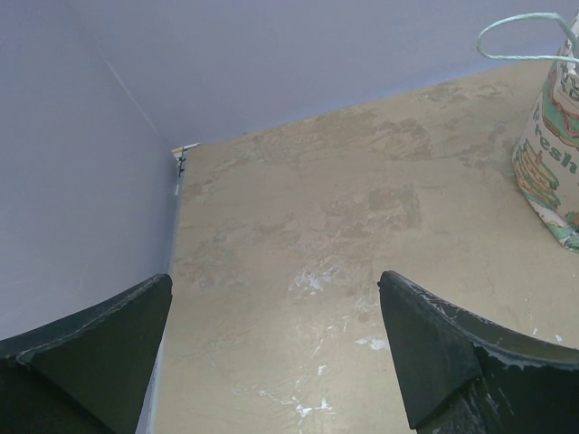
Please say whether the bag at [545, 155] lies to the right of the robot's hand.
Yes.
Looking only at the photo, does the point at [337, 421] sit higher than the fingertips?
No.
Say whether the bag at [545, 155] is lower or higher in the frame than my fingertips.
Higher.
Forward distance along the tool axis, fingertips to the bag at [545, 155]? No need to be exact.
Roughly 9 inches.
